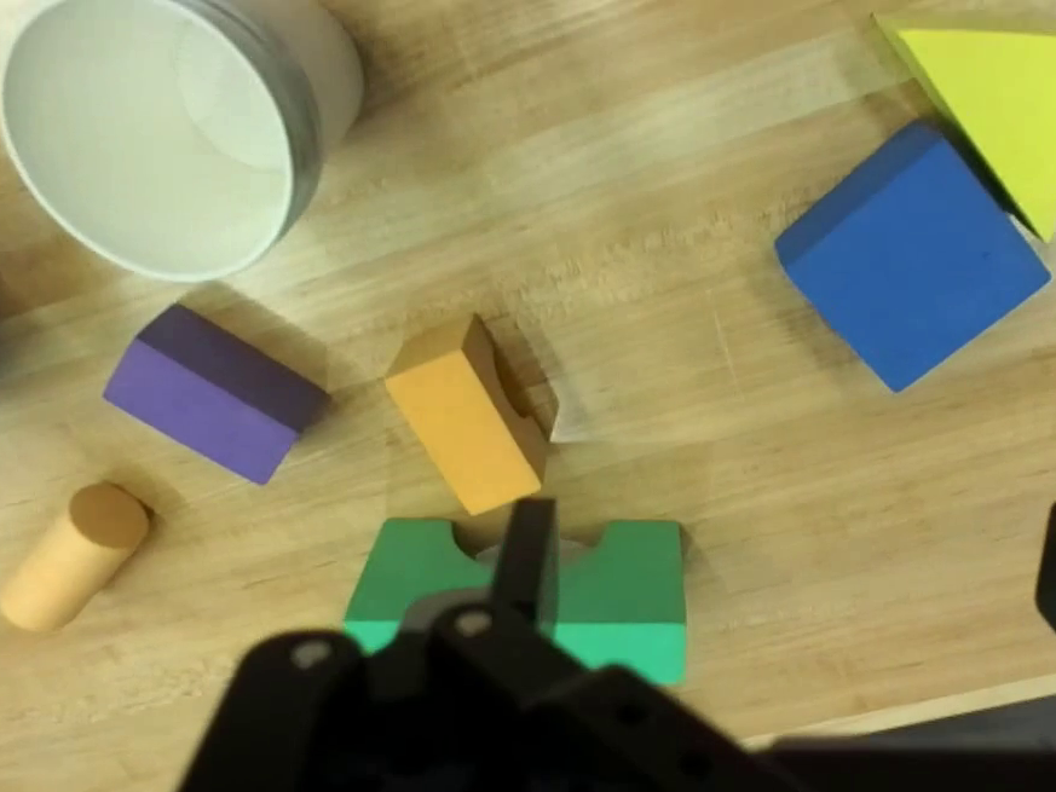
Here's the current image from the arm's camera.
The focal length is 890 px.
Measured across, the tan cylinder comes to 3.7 centimetres.
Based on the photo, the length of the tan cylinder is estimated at 8.6 centimetres.
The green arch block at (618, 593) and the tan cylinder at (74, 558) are 26.2 centimetres apart.
